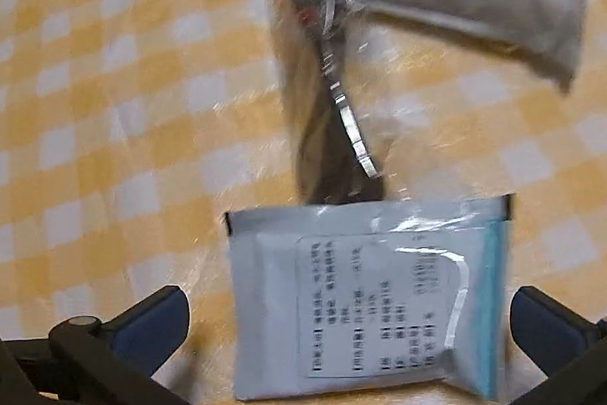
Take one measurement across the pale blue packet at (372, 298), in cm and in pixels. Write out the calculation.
True span ≈ 6.1 cm
Opposite edges: (368, 202), (376, 388)
Span in the image = √((376 − 368)² + (388 − 202)²) = 186 px
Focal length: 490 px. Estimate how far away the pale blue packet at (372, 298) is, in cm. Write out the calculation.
Depth = focal length × true span / span in the image = 490 × 6.1 / 186 = 16.1 cm
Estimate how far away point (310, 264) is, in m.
0.15
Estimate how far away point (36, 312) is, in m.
0.17
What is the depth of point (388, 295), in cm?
15.0
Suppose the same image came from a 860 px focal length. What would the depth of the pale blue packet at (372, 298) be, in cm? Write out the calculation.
Depth = focal length × true span / span in the image = 860 × 6.1 / 186 = 28.2 cm
